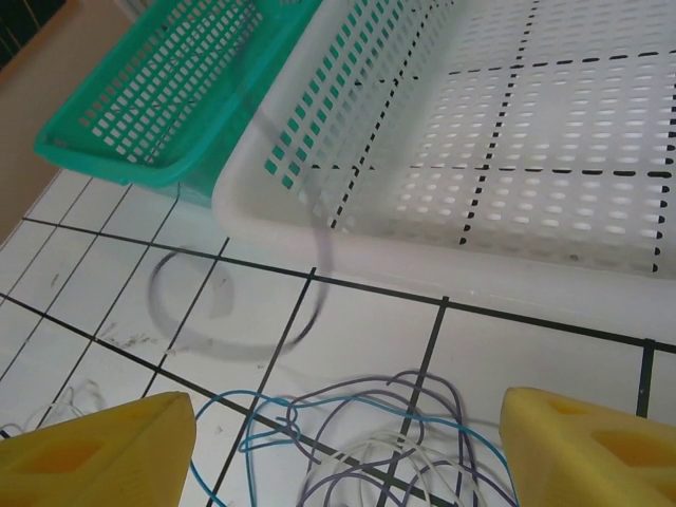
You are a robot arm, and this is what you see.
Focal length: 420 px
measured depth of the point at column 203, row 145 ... 9.8 inches
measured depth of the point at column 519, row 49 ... 12.5 inches
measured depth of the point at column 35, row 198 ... 23.5 inches
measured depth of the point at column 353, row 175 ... 12.5 inches
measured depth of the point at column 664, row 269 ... 7.9 inches
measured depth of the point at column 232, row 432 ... 10.4 inches
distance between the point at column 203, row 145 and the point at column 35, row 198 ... 19.6 inches
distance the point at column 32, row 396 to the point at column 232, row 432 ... 9.2 inches
